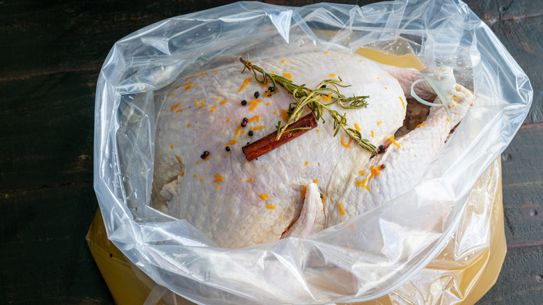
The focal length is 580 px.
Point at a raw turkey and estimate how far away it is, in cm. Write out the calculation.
Pixel: (297, 165)
Opposite edges: (155, 170), (461, 118)
Apparent size = √((461 - 155)² + (170 - 118)²) = 310 px
Real size ≈ 33.8 cm
Distance = focal length · real size / apparent size = 580 · 33.8 / 310 = 63.2 cm
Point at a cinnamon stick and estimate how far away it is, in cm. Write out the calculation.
Pixel: (282, 140)
Opposite edges: (245, 155), (316, 119)
Apparent size = √((316 - 245)² + (155 - 119)²) = 80 px
Real size ≈ 8.4 cm
Distance = focal length · real size / apparent size = 580 · 8.4 / 80 = 60.9 cm
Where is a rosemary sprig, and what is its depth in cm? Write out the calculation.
Pixel: (315, 102)
Opposite edges: (239, 60), (376, 149)
Apparent size = √((376 - 239)² + (149 - 60)²) = 163 px
Real size ≈ 17.5 cm
Distance = focal length · real size / apparent size = 580 · 17.5 / 163 = 62.3 cm
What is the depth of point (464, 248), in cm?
72.4
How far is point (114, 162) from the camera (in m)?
0.658
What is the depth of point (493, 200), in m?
0.759
